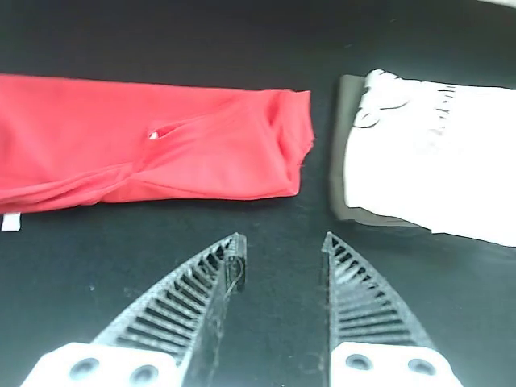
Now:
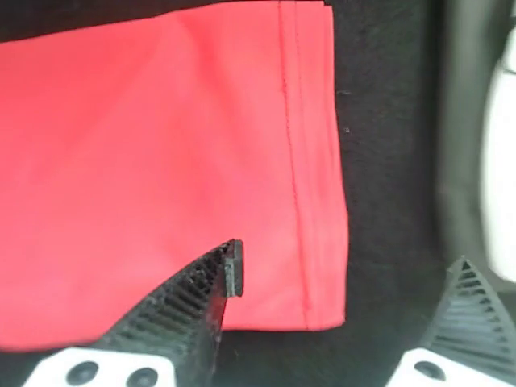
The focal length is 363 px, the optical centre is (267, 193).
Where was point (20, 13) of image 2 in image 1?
[142, 70]
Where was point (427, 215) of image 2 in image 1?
[324, 191]
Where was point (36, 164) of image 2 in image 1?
[133, 136]
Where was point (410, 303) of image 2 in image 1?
[313, 235]
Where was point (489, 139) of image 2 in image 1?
[347, 150]
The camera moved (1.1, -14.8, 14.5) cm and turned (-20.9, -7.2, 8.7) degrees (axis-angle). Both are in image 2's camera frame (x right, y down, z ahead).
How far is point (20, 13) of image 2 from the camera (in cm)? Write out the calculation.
In image 1: (142, 70)
Lens distortion: small
Without the rotation = (142, 70) rotated by (20.9, 7.2, -8.7) degrees = (140, -74)
Disparity in x = 140 − 20 = 120 px
Pixels from centre = 140 − 267 = -127 px
Depth = (focal length × move right − pixels from centre × move ahead) / disparity = (363 × 1.1 − (-127) × 14.5) / 120 = (399.3 − (-1841.5)) / 120 = 2240.8 / 120 = 18.7 cm
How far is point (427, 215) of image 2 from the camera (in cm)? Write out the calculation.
In image 1: (324, 191)
Lens distortion: small
Without the rotation = (324, 191) rotated by (20.9, 7.2, -8.7) degrees = (367, 37)
Disparity in y = 37 − 215 = -178 px
Pixels from centre = 37 − 193 = -156 px
Depth = (focal length × move down − pixels from centre × move ahead) / disparity = (363 × (-14.8) − (-156) × 14.5) / (-178) = (-5372.4 − (-2262)) / (-178) = -3110.4 / (-178) = 17.5 cm
